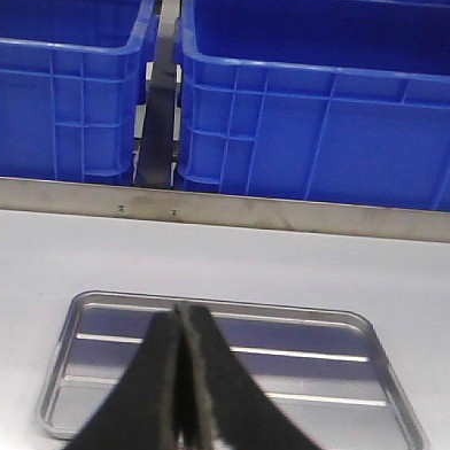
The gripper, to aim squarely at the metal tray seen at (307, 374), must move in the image down.
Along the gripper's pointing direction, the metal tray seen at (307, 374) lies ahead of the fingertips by 23.4 cm.
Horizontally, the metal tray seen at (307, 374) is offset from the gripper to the right.
